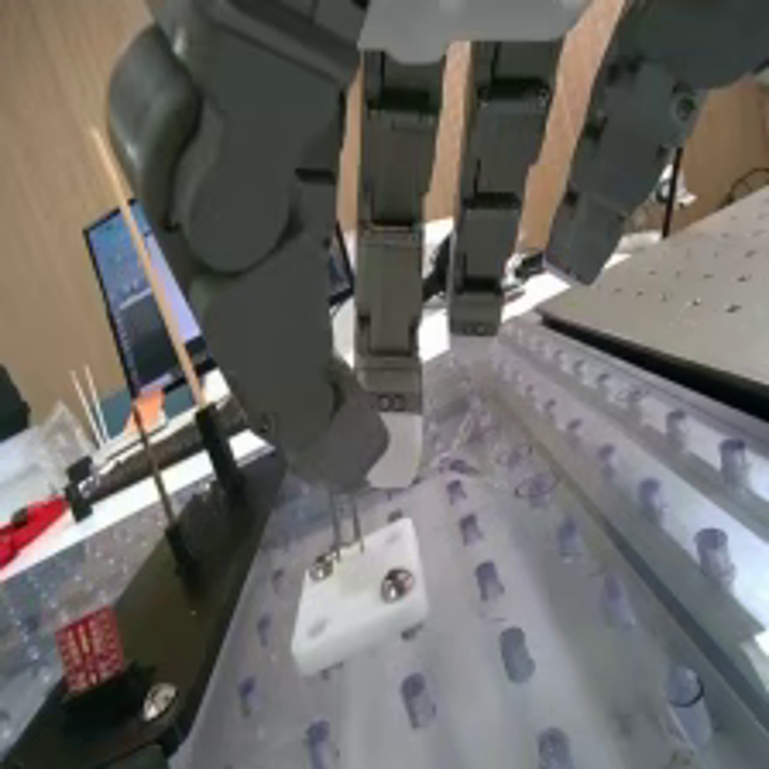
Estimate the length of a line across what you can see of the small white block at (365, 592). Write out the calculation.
True size ≈ 4.0 cm
Edges: (294, 628), (420, 565)
Size in pixels = √((420 − 294)² + (628 − 565)²) = 141 px
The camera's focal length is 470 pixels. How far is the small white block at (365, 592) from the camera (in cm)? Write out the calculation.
Distance from the camera = focal length × true size / size in pixels = 470 × 4.0 / 141 = 13.3 cm
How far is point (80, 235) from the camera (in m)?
2.664
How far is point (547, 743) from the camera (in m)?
0.088
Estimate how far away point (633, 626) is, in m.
0.101
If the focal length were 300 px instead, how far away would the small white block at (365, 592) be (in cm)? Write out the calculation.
Distance from the camera = focal length × true size / size in pixels = 300 × 4.0 / 141 = 8.5 cm
